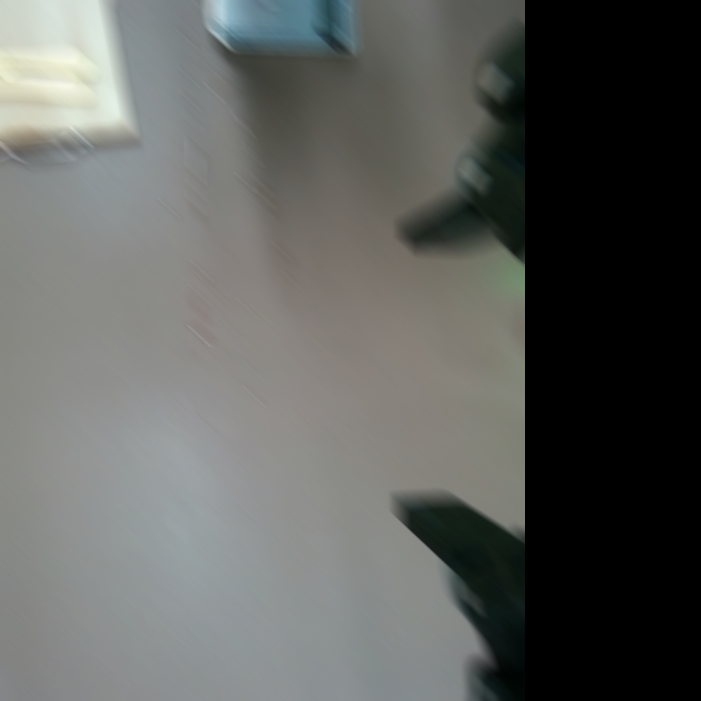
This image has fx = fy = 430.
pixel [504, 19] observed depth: 68 centimetres.
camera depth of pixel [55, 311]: 56 centimetres.
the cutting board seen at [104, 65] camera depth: 55 centimetres.
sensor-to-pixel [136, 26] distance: 57 centimetres.
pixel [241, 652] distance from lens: 61 centimetres.
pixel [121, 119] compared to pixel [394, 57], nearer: Pixel [121, 119].
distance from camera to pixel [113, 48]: 56 centimetres.
